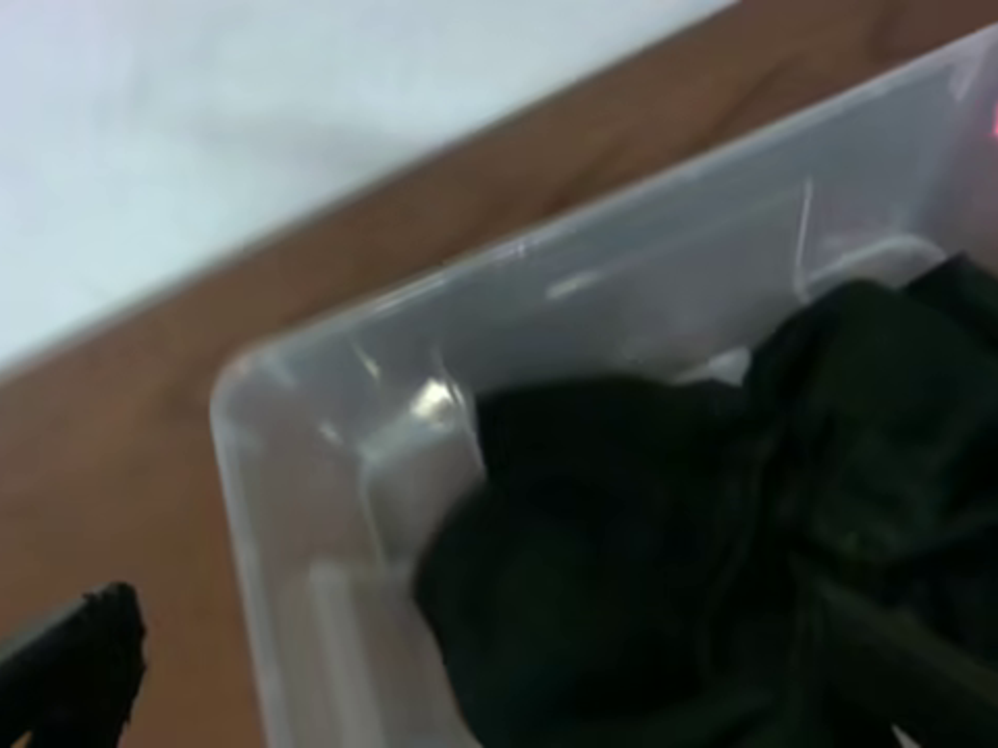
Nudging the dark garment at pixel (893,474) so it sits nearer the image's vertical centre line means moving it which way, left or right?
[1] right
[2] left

[2] left

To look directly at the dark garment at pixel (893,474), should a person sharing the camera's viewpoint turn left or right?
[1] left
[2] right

[2] right

